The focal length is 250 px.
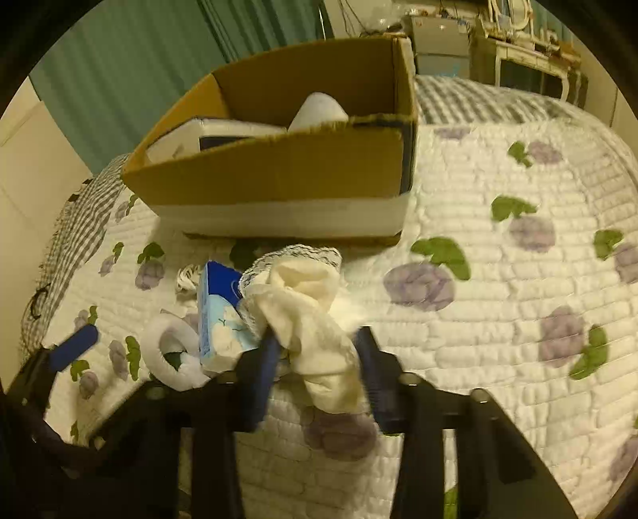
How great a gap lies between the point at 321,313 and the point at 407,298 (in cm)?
7.4

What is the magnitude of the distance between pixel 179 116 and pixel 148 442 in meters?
0.265

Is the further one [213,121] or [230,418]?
[213,121]

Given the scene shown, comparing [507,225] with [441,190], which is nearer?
[507,225]

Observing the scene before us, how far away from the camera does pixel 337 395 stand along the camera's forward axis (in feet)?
0.335

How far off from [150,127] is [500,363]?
1.520 meters

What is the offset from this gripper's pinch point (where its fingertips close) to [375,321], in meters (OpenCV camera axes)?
(0.035, -0.003, 0.021)

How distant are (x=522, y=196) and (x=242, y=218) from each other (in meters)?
0.240

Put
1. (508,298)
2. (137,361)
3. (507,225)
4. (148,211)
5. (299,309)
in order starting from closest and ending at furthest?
(299,309)
(508,298)
(507,225)
(137,361)
(148,211)

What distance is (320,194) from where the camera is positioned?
0.437 ft

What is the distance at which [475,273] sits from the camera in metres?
0.146

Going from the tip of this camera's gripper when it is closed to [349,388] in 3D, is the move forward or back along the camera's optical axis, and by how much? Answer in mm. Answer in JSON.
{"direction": "back", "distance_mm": 27}

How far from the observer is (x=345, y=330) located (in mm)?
109

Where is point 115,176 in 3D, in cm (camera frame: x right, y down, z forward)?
(-53.3, -24.0, 44.8)

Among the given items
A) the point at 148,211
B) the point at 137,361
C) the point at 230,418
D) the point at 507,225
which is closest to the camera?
the point at 230,418

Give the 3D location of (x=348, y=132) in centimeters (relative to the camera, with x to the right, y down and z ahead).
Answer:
(1.3, -5.8, 9.4)

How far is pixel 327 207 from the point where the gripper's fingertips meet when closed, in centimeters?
7.4

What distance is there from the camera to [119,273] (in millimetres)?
252

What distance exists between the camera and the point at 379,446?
0.372 ft

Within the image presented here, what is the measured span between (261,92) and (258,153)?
19.9 centimetres

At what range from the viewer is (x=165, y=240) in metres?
0.247

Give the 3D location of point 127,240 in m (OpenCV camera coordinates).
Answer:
(-0.279, -0.041, 0.281)

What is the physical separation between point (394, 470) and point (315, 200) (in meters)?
0.167

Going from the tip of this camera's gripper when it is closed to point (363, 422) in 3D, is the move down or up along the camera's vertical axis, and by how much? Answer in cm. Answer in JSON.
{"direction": "down", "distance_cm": 5.3}

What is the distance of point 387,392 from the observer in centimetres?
7.5

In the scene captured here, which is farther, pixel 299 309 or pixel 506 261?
pixel 506 261

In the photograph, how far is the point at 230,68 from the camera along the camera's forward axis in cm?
20.2
